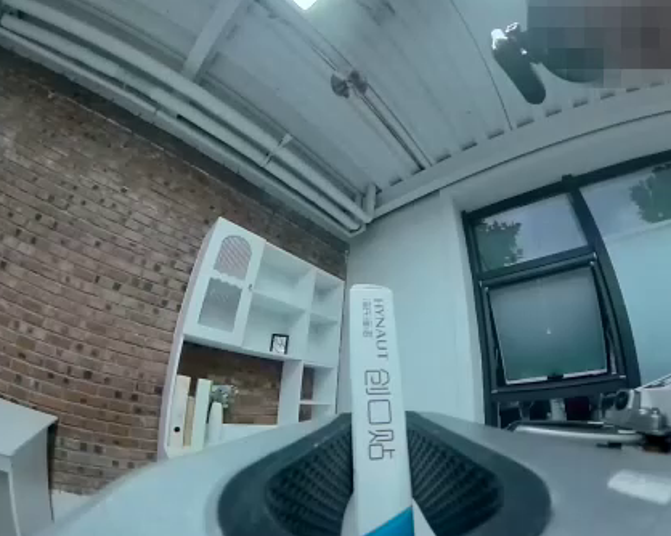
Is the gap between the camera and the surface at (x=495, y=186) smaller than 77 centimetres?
nope

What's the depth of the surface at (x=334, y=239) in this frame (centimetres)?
242 centimetres

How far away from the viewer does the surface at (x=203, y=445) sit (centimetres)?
87 centimetres

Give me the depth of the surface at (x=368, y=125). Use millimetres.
1732 millimetres

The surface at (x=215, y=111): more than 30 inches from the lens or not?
yep

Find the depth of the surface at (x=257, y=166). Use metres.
1.76 metres

